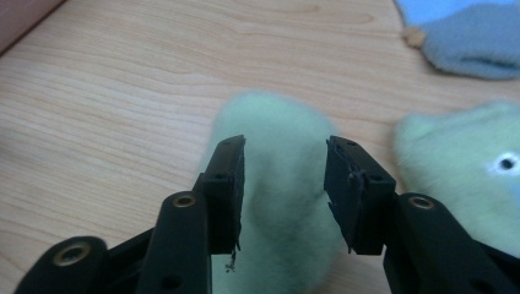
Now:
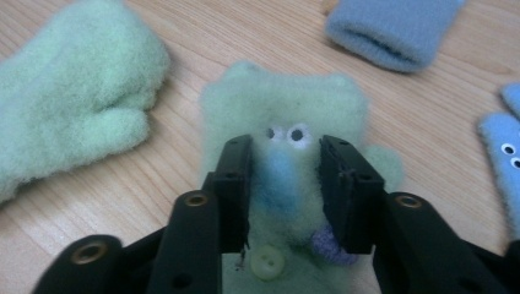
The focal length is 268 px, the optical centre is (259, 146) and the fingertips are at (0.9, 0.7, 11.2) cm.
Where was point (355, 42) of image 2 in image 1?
[466, 66]
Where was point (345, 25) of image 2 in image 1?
[462, 55]
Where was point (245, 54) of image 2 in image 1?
[373, 104]
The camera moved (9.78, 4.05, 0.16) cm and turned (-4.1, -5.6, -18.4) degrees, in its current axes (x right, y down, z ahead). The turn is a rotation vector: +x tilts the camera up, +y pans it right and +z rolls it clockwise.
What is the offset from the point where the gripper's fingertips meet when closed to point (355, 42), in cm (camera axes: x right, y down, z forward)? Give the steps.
Same point in image 1: (466, 66)
Lens distortion: small
Without the rotation = (466, 66) rotated by (4.1, 5.6, 18.4) degrees = (535, 119)
Shift in x = 535 − 355 = 180 px
Pixels from centre = 535 − 259 = 276 px
Depth = (focal length × move right − pixels from centre × move ahead) ÷ shift = (268 × 9.78 − 276 × 0.16) ÷ 180 = (2621.04 − 44.16) ÷ 180 = 2576.88 ÷ 180 = 14.3 cm
Right of the camera = (x − centre x) × depth ÷ focal length = (355 − 259) × 14.3 ÷ 268 = 5.1 cm
Down from the camera = (y − centre y) × depth ÷ focal length = (42 − 146) × 14.3 ÷ 268 = -5.5 cm
Offset = (right, down, depth) − fingertips = (5.1, -5.5, 14.3) − (0.9, 0.7, 11.2) = (4.2, -6.2, 3.1) cm
Between the fingers? no
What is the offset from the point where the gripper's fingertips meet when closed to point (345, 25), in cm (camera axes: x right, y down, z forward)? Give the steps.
Same point in image 1: (462, 55)
Lens distortion: small
Without the rotation = (462, 55) rotated by (4.1, 5.6, 18.4) degrees = (535, 106)
Shift in x = 535 − 345 = 190 px
Pixels from centre = 535 − 259 = 276 px
Depth = (focal length × move right − pixels from centre × move ahead) ÷ shift = (268 × 9.78 − 276 × 0.16) ÷ 190 = (2621.04 − 44.16) ÷ 190 = 2576.88 ÷ 190 = 13.6 cm
Right of the camera = (x − centre x) × depth ÷ focal length = (345 − 259) × 13.6 ÷ 268 = 4.4 cm
Down from the camera = (y − centre y) × depth ÷ focal length = (25 − 146) × 13.6 ÷ 268 = -6.1 cm
Offset = (right, down, depth) − fingertips = (4.4, -6.1, 13.6) − (0.9, 0.7, 11.2) = (3.5, -6.8, 2.4) cm
Between the fingers? no
